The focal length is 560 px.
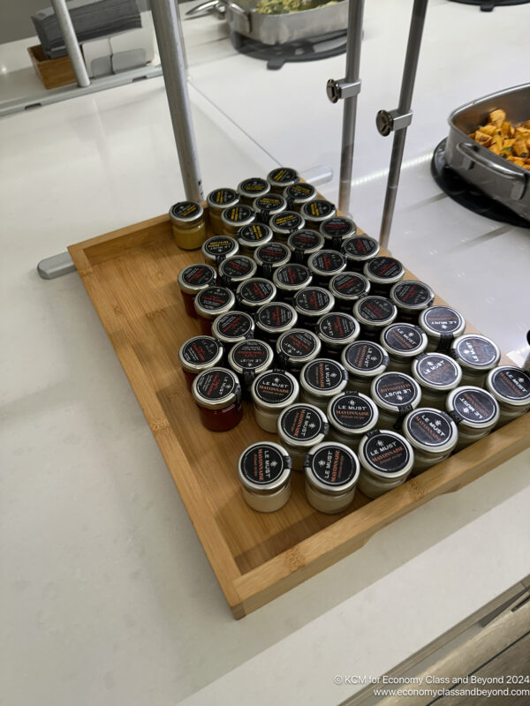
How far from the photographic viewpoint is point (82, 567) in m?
0.55

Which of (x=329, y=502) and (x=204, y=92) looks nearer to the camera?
(x=329, y=502)

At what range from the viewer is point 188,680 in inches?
18.7

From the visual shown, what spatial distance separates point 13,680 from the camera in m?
0.48

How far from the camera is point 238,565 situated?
0.52 meters

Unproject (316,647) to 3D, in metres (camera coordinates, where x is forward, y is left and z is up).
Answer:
(0.49, -0.04, -0.25)

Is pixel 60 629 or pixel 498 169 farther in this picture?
pixel 498 169

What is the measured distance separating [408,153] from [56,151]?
77cm

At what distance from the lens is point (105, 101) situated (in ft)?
4.29

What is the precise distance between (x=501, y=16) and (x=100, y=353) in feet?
2.13

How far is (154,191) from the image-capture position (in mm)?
1041

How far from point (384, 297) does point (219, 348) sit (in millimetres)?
209

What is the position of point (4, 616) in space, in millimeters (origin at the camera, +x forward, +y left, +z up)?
(520, 241, -244)

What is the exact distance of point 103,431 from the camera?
66 cm

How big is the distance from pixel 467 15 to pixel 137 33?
91 centimetres

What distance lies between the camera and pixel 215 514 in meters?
0.55

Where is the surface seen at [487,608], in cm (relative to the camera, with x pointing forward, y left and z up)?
(51, -20, -23)

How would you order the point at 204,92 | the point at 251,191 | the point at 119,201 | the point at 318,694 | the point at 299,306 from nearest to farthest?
the point at 318,694
the point at 299,306
the point at 251,191
the point at 119,201
the point at 204,92

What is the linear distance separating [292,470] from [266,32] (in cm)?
87

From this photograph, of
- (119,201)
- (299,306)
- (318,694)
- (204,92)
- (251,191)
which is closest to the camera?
(318,694)

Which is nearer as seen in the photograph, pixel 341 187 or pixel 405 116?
pixel 405 116

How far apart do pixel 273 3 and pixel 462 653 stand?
3.45ft

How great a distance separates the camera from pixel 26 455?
64cm
